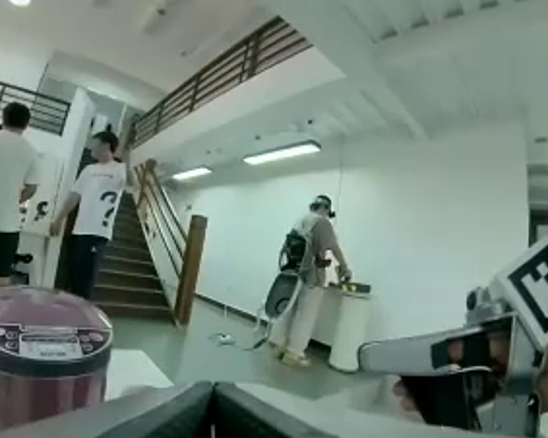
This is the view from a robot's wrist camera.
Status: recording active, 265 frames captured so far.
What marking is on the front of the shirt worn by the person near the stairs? A dark question mark
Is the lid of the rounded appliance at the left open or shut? The lid of the appliance is shut.
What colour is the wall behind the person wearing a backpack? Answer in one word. White
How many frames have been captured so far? 265 frames have been captured so far.
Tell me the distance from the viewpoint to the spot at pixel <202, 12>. approximately 5.78 m
